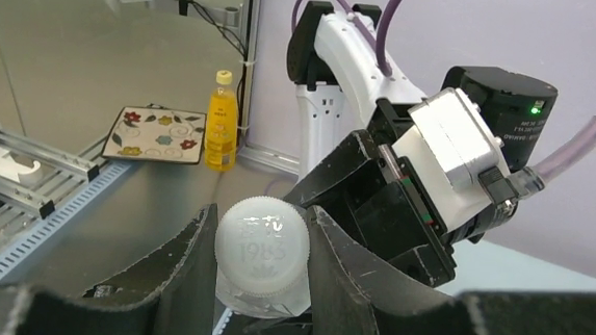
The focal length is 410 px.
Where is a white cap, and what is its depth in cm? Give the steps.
Pixel: (261, 242)
Endpoints: (262, 197), (262, 297)
Apparent size = 297 - 197 = 100 px
Actual size ≈ 3.2 cm
Distance from the camera = focal length * actual size / apparent size = 410 * 3.2 / 100 = 13.1 cm
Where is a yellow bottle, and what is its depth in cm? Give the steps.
Pixel: (223, 112)
Endpoints: (207, 120), (237, 121)
Apparent size = sqrt((237 - 207)^2 + (121 - 120)^2) = 30 px
Actual size ≈ 6.2 cm
Distance from the camera = focal length * actual size / apparent size = 410 * 6.2 / 30 = 84.7 cm
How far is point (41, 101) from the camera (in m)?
1.341
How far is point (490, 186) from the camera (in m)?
0.180
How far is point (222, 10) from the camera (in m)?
0.808
